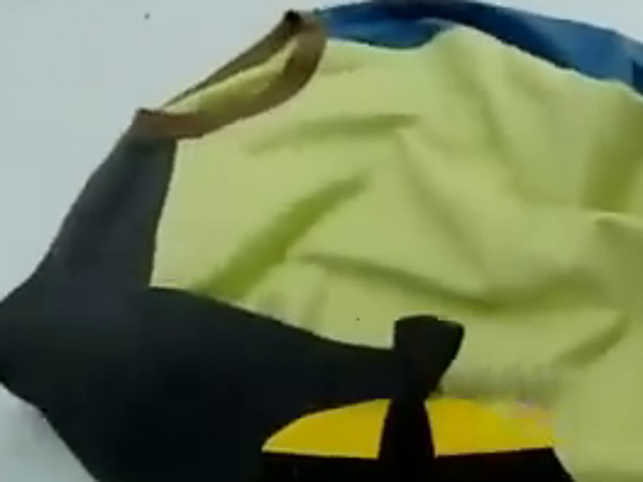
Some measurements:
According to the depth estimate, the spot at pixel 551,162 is two hundred ten millimetres from the camera.
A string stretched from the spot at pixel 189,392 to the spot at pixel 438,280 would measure one hundred four millimetres.
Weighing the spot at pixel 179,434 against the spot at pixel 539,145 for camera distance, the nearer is the spot at pixel 179,434.
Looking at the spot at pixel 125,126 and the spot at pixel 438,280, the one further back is the spot at pixel 125,126.
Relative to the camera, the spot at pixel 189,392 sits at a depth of one hundred sixty-six millimetres.
